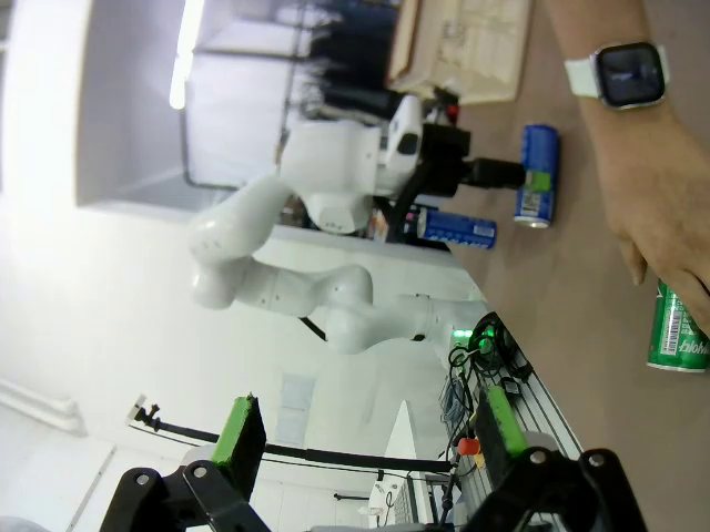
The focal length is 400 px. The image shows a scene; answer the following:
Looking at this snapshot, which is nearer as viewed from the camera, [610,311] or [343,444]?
[610,311]

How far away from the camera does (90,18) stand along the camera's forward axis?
1397 millimetres

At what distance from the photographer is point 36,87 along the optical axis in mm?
1453

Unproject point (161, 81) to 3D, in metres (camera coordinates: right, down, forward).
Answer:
(-1.032, -1.027, 1.854)

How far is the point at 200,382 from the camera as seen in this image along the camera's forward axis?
1833mm

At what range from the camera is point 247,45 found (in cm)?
182.2

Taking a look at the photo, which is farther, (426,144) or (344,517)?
(344,517)

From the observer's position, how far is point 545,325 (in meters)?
0.477

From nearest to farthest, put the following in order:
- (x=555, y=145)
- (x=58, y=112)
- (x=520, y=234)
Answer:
(x=555, y=145)
(x=520, y=234)
(x=58, y=112)

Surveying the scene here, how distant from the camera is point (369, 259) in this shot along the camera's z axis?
1.644 metres

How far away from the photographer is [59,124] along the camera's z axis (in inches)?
59.70

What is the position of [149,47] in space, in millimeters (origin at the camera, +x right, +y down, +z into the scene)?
(-1112, -1228, 1785)

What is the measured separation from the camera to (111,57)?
64.68 inches

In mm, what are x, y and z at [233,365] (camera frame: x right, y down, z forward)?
(-554, 416, 1789)

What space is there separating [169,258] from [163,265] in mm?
44

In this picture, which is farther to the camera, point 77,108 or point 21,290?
point 21,290

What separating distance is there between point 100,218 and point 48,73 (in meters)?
0.832

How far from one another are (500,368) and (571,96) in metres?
0.564

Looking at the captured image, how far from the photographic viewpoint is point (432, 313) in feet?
2.952

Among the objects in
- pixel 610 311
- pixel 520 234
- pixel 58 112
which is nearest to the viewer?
pixel 610 311

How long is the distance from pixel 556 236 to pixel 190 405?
1902mm

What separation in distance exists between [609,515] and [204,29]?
2344 mm

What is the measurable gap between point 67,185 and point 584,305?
207.0 cm
